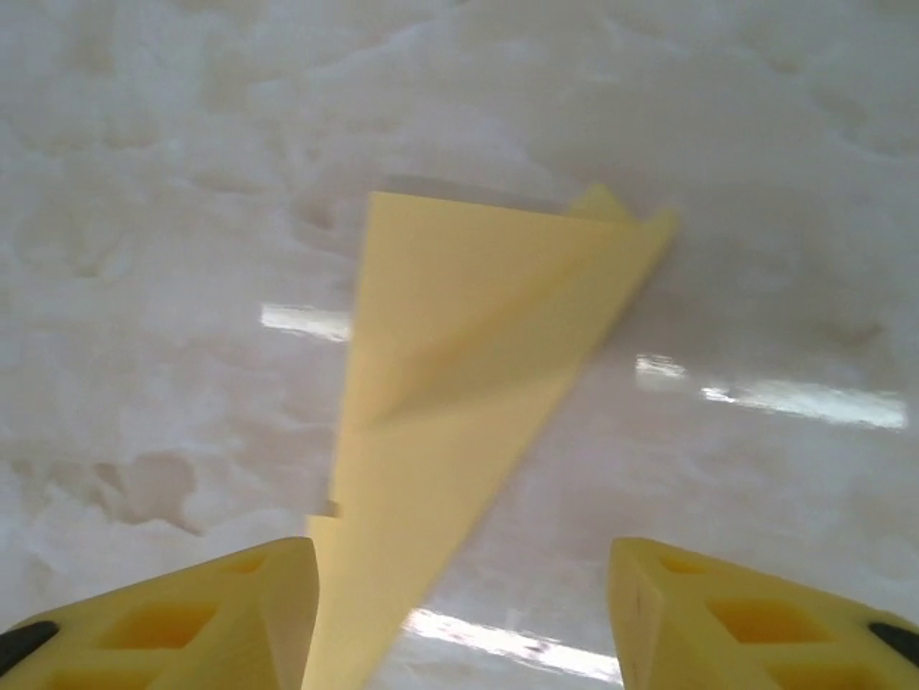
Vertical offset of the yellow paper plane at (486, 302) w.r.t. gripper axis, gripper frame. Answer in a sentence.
In the end effector frame, the vertical misalignment between the approach axis and the yellow paper plane at (486, 302) is 1.4 cm up.
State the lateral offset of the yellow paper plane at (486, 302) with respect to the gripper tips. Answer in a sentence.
Lining my fingers up with the yellow paper plane at (486, 302) takes a sideways move of 0.7 cm to the right.
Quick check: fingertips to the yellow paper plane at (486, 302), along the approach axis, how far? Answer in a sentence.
The approach depth from the fingertips to the yellow paper plane at (486, 302) is about 8.5 cm.
